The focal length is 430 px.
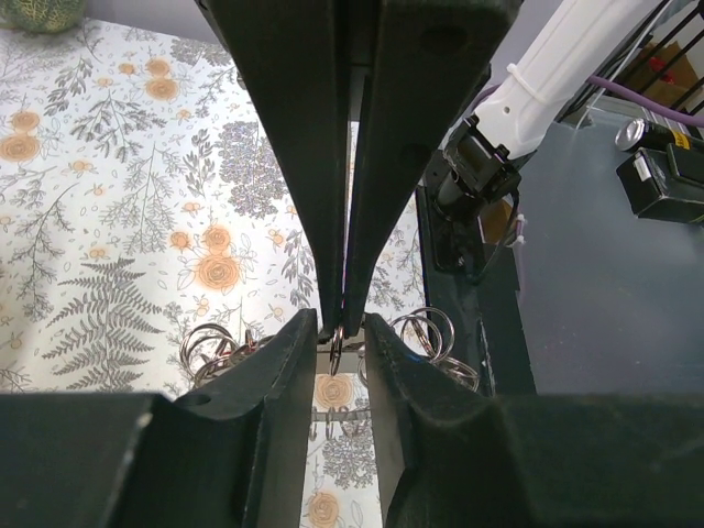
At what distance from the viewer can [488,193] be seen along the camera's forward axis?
484mm

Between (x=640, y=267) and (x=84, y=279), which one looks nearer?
(x=84, y=279)

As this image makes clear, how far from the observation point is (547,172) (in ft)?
2.201

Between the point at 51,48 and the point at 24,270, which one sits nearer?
the point at 24,270

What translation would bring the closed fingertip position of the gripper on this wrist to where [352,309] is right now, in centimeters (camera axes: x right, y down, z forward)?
(0.4, -0.4, -0.4)

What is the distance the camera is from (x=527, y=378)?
1.598 feet

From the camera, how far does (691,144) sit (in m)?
0.706

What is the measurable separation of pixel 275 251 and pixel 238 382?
1.344 ft

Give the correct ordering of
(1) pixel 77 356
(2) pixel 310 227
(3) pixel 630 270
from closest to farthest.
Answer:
(2) pixel 310 227 < (1) pixel 77 356 < (3) pixel 630 270

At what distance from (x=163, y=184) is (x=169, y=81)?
0.171 metres

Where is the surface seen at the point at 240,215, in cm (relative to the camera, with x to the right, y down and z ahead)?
(-11.9, -6.1, 49.9)

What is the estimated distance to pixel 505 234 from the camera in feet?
1.810

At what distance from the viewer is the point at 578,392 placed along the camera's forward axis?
0.497 metres

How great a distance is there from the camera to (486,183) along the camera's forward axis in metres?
0.464

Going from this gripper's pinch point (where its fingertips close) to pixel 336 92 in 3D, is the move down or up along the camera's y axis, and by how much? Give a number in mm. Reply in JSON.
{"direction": "up", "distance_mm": 53}

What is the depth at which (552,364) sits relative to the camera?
50.6 centimetres

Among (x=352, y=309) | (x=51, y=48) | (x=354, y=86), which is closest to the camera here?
(x=354, y=86)

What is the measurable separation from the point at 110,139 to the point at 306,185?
1.620ft

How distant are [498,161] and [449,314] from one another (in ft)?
0.586

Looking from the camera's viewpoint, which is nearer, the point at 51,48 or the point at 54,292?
the point at 54,292

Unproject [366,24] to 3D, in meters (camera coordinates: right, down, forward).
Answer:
(0.004, -0.044, 0.077)

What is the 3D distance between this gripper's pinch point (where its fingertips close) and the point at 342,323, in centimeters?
0.4

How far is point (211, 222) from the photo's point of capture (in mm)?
485

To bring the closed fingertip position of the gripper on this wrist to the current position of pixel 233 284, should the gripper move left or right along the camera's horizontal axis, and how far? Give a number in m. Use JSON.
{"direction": "left", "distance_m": 0.115}

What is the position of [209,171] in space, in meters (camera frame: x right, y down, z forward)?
(-0.161, -0.117, 0.519)

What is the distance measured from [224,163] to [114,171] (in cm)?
12.3

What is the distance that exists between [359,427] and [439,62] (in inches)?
15.39
